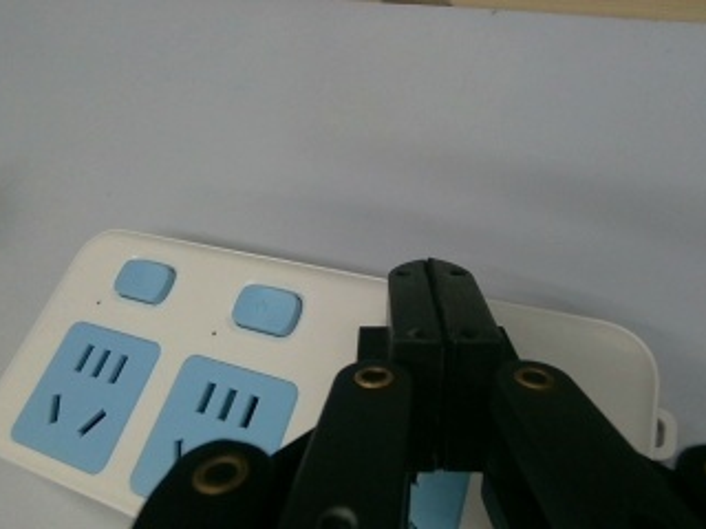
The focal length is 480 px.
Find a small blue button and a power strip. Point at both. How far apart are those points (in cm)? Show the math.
Small blue button: at (268, 307), depth ≈ 12.5 cm
Power strip: at (190, 344), depth ≈ 12.6 cm
Difference across the image ≈ 2.3 cm
Depth difference = 12.6 − 12.5 = 0.1 cm
Straight-line distance = √(difference across the image² + depth difference²) = √(2.3² + 0.1²) = 2.3 cm
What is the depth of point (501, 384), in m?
0.069
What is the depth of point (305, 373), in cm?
11.5
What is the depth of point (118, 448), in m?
0.118
